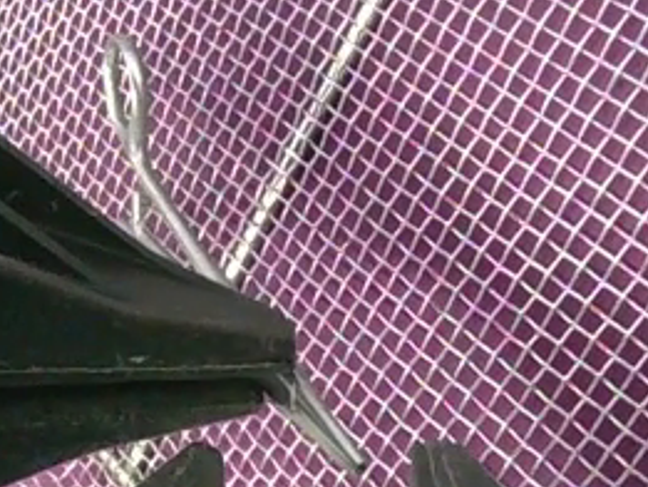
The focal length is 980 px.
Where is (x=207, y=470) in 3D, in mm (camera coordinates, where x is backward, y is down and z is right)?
(-132, 31, -16)

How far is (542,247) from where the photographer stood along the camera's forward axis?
0.634 ft

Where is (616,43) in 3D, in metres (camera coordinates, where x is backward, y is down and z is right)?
(-0.188, -0.038, 0.056)

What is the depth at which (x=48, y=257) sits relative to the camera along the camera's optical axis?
0.459ft

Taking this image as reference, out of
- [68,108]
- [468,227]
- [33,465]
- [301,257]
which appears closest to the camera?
[33,465]

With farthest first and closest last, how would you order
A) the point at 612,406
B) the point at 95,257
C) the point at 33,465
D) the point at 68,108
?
the point at 68,108 → the point at 612,406 → the point at 95,257 → the point at 33,465

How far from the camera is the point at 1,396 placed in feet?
0.42

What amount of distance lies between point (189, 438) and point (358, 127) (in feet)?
0.30

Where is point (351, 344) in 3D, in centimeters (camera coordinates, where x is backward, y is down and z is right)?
(-21.9, 2.3, 0.6)

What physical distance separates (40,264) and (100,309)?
0.055ft

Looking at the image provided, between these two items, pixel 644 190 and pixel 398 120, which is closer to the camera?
pixel 644 190

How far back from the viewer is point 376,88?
22.1 centimetres

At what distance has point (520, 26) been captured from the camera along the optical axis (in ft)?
0.66

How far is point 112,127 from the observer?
10.86 inches

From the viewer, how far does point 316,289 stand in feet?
0.75

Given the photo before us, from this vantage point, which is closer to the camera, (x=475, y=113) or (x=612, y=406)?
(x=612, y=406)

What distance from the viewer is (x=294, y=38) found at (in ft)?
0.79

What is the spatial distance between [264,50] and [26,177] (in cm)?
10.1

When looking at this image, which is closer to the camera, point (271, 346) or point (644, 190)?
point (271, 346)

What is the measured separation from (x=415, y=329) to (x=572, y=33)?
0.223ft

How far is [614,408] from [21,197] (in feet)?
0.37

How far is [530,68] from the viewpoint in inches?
7.84

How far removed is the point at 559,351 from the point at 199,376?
7.6cm
